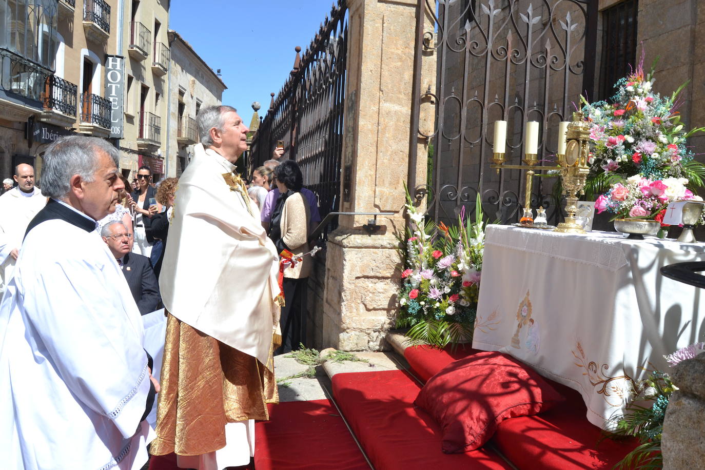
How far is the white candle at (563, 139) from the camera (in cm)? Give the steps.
Edge pixels: (564, 121), (559, 154)
Actual span ~ 23.2 cm
Apparent span = sqrt((564 - 559)**2 + (154 - 121)**2) = 33 px
Focal length ~ 550 px
Distance from the camera = focal length * actual span / apparent span = 550 * 23.2 / 33 = 386.7 cm
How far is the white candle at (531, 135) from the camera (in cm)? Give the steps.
Edge pixels: (532, 120), (531, 154)
Actual span ~ 22.8 cm
Apparent span = sqrt((532 - 531)**2 + (154 - 120)**2) = 34 px
Distance from the camera = focal length * actual span / apparent span = 550 * 22.8 / 34 = 368.8 cm
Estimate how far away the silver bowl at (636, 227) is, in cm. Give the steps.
Edge pixels: (613, 226), (660, 228)
Actual span ~ 23.7 cm
Apparent span = sqrt((660 - 613)**2 + (228 - 226)**2) = 47 px
Distance from the camera = focal length * actual span / apparent span = 550 * 23.7 / 47 = 277.3 cm
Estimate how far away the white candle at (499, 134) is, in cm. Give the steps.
Edge pixels: (501, 120), (499, 153)
Actual span ~ 23.2 cm
Apparent span = sqrt((501 - 499)**2 + (153 - 120)**2) = 33 px
Distance from the camera = focal length * actual span / apparent span = 550 * 23.2 / 33 = 386.7 cm
